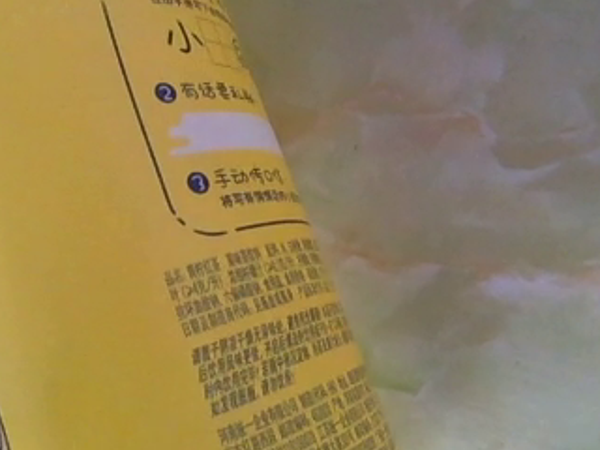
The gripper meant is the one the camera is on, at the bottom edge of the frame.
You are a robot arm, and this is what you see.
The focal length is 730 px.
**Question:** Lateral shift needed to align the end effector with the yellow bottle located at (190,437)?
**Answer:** 13 millimeters to the left.

